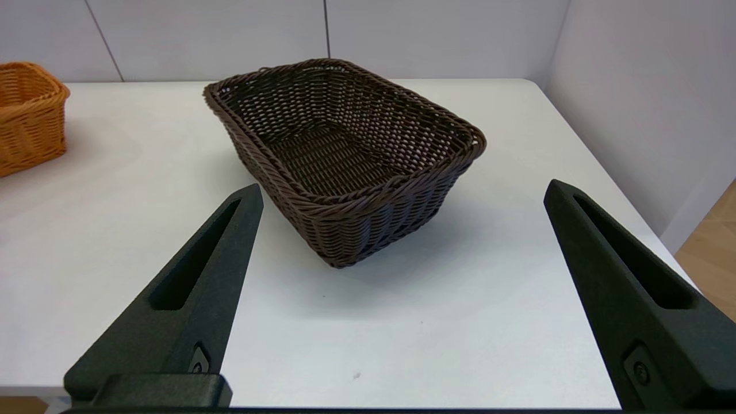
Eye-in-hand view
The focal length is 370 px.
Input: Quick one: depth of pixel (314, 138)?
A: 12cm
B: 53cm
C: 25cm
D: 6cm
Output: B
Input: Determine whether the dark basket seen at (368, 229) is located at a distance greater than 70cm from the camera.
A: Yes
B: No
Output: B
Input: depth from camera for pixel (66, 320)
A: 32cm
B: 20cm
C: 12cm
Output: A
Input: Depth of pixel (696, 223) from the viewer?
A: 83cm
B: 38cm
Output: B
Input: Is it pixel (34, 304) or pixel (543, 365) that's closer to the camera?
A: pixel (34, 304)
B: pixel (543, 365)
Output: B
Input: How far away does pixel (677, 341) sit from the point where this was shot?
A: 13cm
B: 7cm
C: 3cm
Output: B
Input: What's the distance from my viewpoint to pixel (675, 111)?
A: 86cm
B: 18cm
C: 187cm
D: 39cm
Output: D
